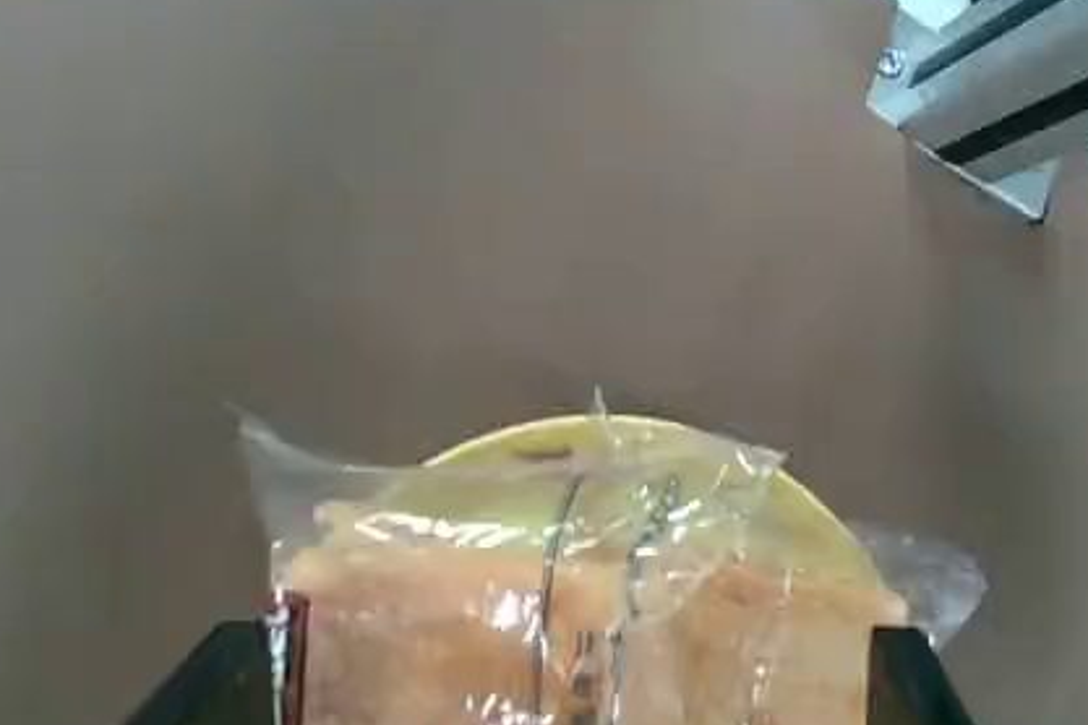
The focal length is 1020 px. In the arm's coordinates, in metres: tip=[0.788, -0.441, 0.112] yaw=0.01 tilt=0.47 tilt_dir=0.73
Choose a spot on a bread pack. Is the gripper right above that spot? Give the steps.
Bread pack: at (572, 650)
Going straight down, the gripper lands at: (536, 620)
Gap right in the image ≈ 0.007 m
Gap up in the image ≈ -0.006 m
Image right, in the arm's axes = (cos(yaw), sin(yaw)) = (cos(0.01), sin(0.01)) = (1.000, 0.010)
Image up, in the arm's axes = (-sin(yaw), cos(yaw)) = (-0.010, 1.000)
Move = gap right × image right + gap up × image up = 0.007 × (1.000, 0.010) + (-0.006) × (-0.010, 1.000) = (0.007, -0.006) m
New position = tip + move = (0.788, -0.441) + (0.007, -0.006) = (0.795, -0.447) m
Length of the move = √(0.007² + (-0.006)²) = 0.009 m
Lined up (within 0.02 m)? 0.009 < 0.02, so yes
